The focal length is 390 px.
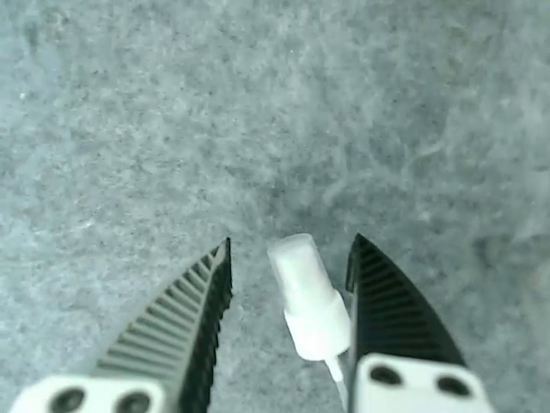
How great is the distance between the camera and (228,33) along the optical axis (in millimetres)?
126

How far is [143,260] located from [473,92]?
0.423 feet

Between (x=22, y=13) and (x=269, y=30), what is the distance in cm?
8.0

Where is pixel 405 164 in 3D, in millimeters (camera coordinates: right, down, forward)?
(46, -16, 136)

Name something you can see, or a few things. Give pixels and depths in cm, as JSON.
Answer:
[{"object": "grey carpet", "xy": [130, 103], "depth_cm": 13.0}]

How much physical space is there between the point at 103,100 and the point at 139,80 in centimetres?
1.4

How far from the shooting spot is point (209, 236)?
13.9 centimetres

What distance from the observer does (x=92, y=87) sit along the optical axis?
5.07 inches

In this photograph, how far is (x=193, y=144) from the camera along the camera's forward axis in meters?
0.13

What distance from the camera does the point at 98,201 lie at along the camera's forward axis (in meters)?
0.14

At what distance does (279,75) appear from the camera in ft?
0.42

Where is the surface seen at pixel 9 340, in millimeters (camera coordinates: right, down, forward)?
(-100, 49, 146)

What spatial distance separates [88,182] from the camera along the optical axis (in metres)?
0.14

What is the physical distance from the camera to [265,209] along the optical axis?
138mm

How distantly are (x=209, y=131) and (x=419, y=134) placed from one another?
0.237ft
